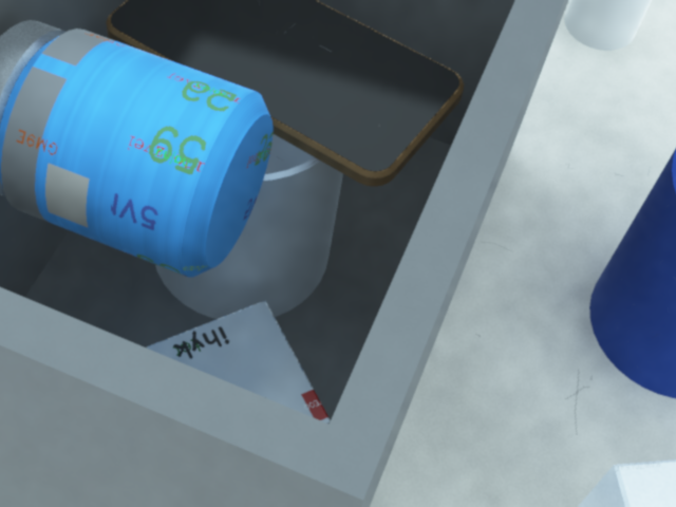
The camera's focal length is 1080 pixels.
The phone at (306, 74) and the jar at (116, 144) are 10.9 centimeters apart.
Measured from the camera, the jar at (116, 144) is 34.8 centimeters away.
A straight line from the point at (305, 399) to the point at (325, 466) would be 21.4 centimeters long.
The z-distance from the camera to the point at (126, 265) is 52.0 centimeters.
